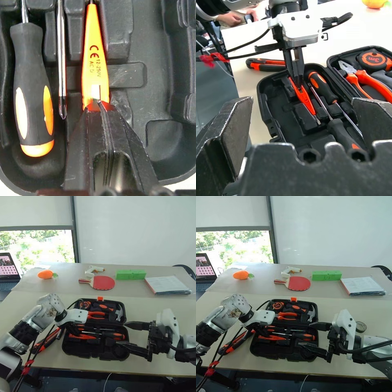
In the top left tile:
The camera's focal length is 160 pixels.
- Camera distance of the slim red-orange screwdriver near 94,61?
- 10.2 centimeters.
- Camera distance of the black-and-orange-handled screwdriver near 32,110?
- 9.2 centimeters.
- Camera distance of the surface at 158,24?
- 12.1 centimeters.
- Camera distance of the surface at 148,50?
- 12.1 centimeters.
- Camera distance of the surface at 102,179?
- 6.5 centimeters.
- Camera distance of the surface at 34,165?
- 10.6 centimeters.
